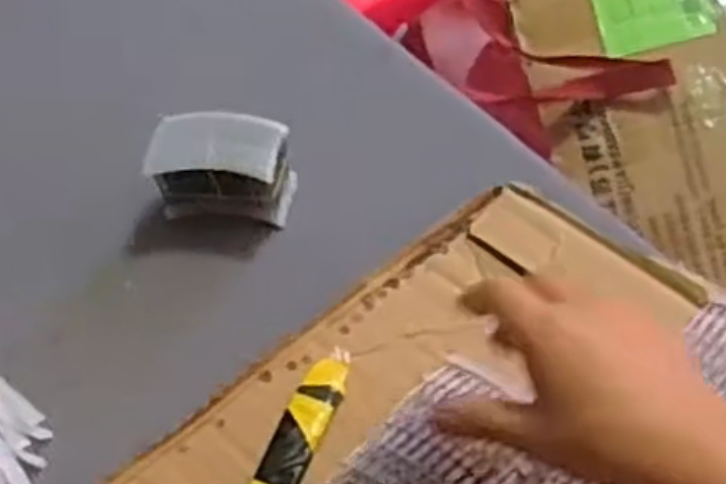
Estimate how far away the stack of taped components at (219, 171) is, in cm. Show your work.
Endpoints: (143, 172), (294, 173)
Real size ≈ 8.2 cm
Size in pixels = √((294 - 143)² + (173 - 172)²) = 151 px
Focal length ≈ 1070 px
Distance = focal length × real size / size in pixels = 1070 × 8.2 / 151 = 58.1 cm
